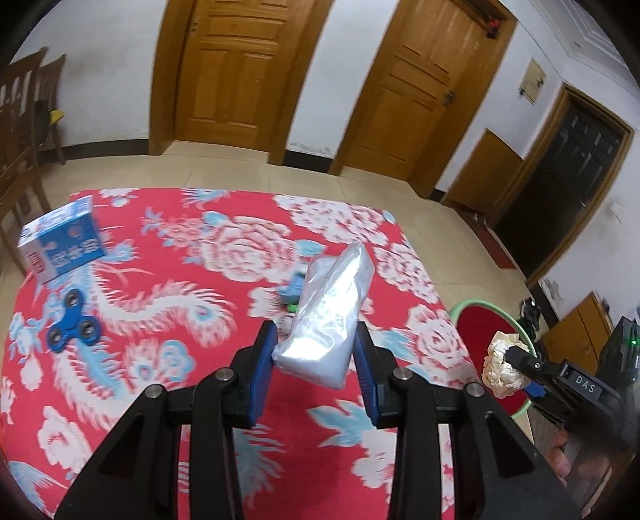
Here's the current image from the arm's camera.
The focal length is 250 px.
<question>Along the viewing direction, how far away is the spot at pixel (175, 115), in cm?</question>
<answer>136.9 centimeters</answer>
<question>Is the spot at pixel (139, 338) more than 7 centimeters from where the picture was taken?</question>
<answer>Yep</answer>
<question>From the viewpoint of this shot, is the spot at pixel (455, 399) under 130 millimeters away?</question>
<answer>Yep</answer>
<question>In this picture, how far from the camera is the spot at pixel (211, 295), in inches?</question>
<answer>8.9 inches</answer>
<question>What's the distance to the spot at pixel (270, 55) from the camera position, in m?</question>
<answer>1.162 meters</answer>
